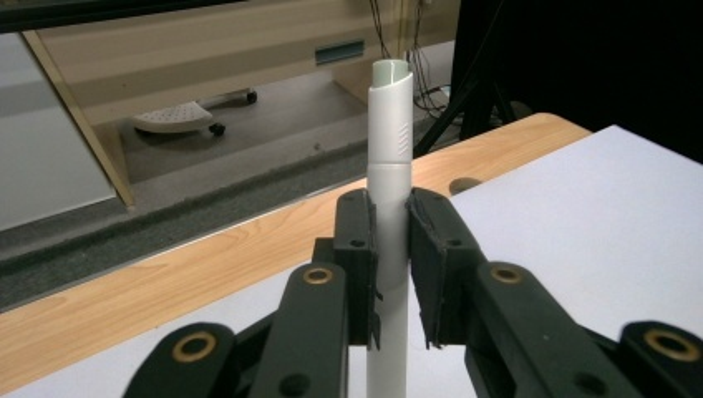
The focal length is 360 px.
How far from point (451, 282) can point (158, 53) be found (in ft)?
4.219

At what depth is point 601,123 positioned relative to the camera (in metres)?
1.068

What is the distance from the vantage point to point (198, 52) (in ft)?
3.799

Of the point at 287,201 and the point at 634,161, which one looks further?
the point at 287,201

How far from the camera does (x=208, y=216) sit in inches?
50.90

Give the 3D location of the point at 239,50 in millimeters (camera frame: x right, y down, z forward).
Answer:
(-383, -507, 1221)

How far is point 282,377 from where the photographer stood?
0.049m

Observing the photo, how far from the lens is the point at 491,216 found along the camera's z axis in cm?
36.8

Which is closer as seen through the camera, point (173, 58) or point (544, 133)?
point (544, 133)

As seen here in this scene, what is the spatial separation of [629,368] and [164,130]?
5.834 feet

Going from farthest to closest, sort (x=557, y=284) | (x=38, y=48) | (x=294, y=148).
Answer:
(x=294, y=148), (x=38, y=48), (x=557, y=284)

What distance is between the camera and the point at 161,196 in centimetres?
137.3

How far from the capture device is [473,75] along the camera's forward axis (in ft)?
4.394

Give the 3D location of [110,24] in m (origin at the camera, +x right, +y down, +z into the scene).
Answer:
(-0.678, -0.492, 1.001)

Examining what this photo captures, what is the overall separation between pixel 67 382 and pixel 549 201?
0.449 metres

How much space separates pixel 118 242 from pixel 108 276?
102.7cm

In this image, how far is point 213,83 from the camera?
4.073 feet
